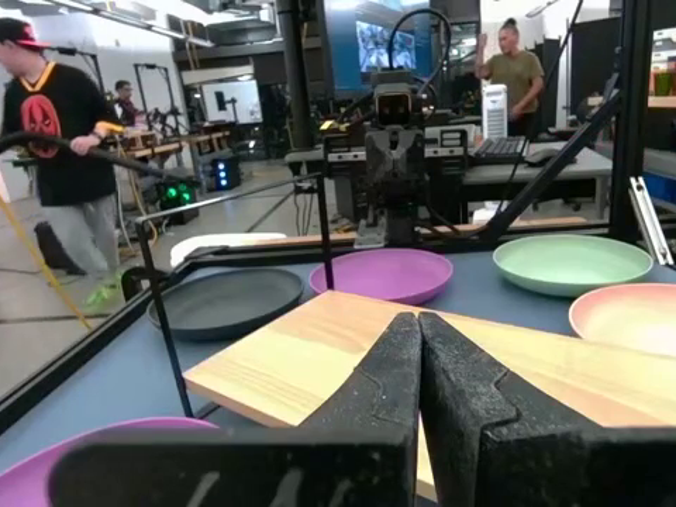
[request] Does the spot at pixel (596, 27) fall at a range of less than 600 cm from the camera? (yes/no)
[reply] yes
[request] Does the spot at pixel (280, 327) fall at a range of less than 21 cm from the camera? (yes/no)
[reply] no
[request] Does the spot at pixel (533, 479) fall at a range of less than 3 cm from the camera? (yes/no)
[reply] no
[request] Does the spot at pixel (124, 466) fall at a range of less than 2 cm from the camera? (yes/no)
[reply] no
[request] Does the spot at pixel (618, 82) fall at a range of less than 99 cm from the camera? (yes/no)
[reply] yes
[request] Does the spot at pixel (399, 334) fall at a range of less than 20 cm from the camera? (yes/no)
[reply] yes
